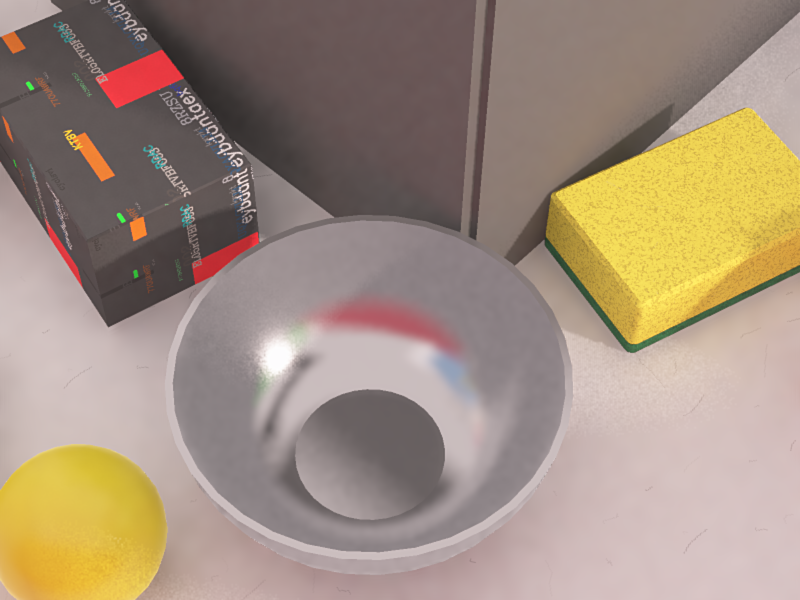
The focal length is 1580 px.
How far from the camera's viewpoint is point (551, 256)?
721 mm

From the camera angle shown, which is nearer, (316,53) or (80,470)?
(80,470)

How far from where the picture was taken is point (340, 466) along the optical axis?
65.1 centimetres

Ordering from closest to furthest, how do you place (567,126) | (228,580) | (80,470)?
(80,470) < (228,580) < (567,126)

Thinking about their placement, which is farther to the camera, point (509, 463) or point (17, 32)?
point (17, 32)

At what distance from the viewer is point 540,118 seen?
64.2 centimetres

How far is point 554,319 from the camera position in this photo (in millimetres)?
622

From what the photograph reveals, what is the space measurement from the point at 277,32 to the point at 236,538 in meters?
0.21

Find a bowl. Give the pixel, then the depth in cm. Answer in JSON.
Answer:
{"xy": [369, 392], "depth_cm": 67.2}

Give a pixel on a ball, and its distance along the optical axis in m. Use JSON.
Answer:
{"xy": [80, 526], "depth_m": 0.568}

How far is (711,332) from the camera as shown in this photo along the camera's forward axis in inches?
27.45

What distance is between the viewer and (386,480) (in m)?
0.65

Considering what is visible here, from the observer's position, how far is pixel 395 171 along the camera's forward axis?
665 millimetres

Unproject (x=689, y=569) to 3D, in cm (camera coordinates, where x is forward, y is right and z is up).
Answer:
(63.1, 11.6, -10.8)

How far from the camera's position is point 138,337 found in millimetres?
692

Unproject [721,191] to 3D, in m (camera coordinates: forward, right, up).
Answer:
(0.696, 0.142, 0.048)

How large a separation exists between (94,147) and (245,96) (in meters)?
0.08

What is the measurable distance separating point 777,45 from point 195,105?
305 mm

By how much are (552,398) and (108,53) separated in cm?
25.5
